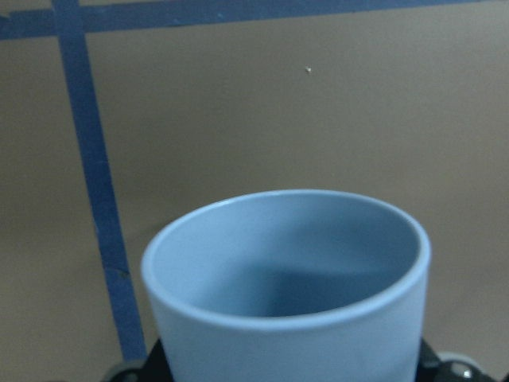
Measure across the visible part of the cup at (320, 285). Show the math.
True span ≈ 12.2 cm
Endpoints: (145, 285), (425, 285)
Span in pixels = 425 − 145 = 280 px
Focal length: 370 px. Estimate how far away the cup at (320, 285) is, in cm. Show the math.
Depth = focal length × true span / span in pixels = 370 × 12.2 / 280 = 16.1 cm
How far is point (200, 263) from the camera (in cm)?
14.9
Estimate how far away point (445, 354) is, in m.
0.19
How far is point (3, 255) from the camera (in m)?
0.15
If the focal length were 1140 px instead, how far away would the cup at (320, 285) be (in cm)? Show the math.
Depth = focal length × true span / span in pixels = 1140 × 12.2 / 280 = 49.7 cm
